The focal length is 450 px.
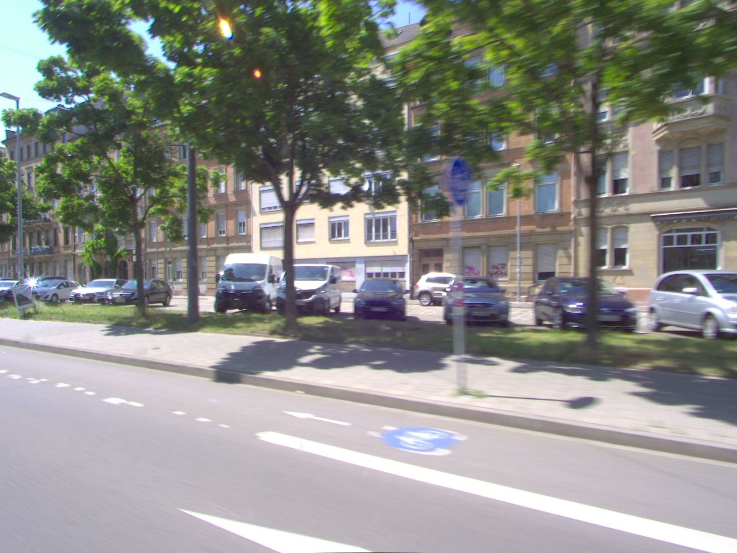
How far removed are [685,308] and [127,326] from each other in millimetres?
15716

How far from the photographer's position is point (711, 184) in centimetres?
2027

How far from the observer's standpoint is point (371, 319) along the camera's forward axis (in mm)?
14331

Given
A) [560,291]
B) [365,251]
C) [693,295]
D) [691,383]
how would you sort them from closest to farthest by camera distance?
[691,383] → [693,295] → [560,291] → [365,251]

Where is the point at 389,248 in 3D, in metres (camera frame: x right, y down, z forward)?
(1.38, -1.74, 29.17)

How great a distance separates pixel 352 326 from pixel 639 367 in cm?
751

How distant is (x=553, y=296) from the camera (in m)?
11.9

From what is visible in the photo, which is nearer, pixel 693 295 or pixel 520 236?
pixel 693 295

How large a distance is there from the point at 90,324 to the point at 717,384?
1665cm

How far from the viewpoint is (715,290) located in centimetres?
1017

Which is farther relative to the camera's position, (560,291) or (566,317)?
(560,291)

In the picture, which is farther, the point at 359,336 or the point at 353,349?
the point at 359,336

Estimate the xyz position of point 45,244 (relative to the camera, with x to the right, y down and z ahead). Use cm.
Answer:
(-3811, -367, 5338)

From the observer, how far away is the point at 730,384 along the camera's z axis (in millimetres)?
6037

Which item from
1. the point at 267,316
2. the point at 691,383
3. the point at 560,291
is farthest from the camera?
the point at 267,316

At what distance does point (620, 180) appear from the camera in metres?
22.8

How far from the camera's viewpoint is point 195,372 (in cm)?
806

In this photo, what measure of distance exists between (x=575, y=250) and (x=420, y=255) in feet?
29.4

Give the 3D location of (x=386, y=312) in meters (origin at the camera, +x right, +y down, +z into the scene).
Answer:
(0.54, 1.07, 14.07)

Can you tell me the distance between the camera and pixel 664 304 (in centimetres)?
1185

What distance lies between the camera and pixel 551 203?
24.4 m

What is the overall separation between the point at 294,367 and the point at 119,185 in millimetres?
11301

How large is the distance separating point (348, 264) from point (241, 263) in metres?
12.8
